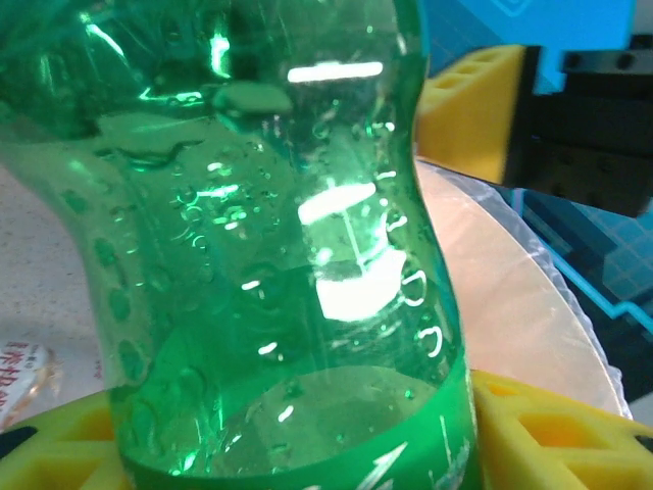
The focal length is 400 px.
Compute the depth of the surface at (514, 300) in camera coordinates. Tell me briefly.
The surface at (514, 300) is at a depth of 35.0 cm.
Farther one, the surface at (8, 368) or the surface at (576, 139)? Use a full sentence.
In this photo, of the surface at (8, 368) and the surface at (576, 139), the more distant one is the surface at (8, 368).
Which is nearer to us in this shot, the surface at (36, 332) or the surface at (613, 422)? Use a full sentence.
Between the surface at (36, 332) and the surface at (613, 422), the one more in the foreground is the surface at (613, 422).
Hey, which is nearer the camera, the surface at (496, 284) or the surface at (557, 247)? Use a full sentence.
Of the surface at (557, 247) and the surface at (496, 284), the one nearer the lens is the surface at (496, 284).
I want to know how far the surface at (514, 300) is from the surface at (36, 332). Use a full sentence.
The distance separating the surface at (514, 300) and the surface at (36, 332) is roughly 44.0 cm.
